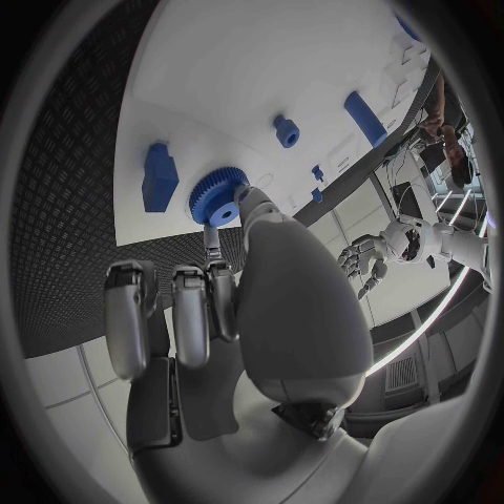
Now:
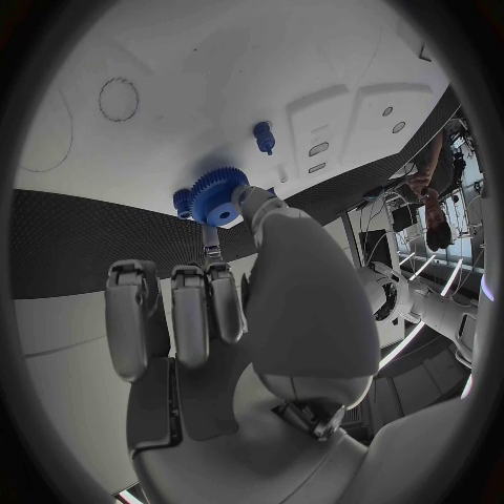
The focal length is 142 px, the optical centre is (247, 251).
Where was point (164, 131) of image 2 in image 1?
[275, 183]
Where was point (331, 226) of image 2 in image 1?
[361, 189]
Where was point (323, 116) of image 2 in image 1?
[344, 146]
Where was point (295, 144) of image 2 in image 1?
[330, 163]
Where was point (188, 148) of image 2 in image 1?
[282, 186]
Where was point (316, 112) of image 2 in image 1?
[340, 147]
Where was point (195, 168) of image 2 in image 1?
[282, 193]
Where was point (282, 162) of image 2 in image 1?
[323, 172]
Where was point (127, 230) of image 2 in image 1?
[228, 240]
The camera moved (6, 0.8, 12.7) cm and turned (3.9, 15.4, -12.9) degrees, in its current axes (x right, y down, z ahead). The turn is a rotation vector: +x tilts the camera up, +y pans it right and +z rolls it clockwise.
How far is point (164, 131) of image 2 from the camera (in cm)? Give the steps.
Match in image 1: (275, 183)
Lens distortion: too large to triangulate
Estimated depth ≈ 7.6 cm
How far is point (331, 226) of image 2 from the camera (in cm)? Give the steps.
Match in image 1: (361, 189)
Lens distortion: too large to triangulate
Estimated depth ≈ 122.2 cm
